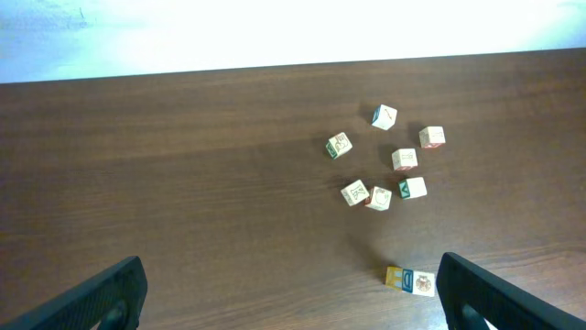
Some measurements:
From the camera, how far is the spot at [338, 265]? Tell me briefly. Close to 47.3 centimeters.
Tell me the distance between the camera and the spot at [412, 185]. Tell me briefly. The depth is 49.3 centimeters.
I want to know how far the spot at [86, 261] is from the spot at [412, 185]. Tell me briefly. Just about 51.2 centimeters.
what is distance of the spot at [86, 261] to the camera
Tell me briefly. Maybe 42.4 centimeters.
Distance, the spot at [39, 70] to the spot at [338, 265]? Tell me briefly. The distance is about 56.0 centimeters.
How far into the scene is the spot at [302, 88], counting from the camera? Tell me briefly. Roughly 54.9 centimeters from the viewpoint.
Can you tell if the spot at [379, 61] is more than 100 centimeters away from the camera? no
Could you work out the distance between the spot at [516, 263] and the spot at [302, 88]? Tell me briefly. I get 49.1 centimeters.
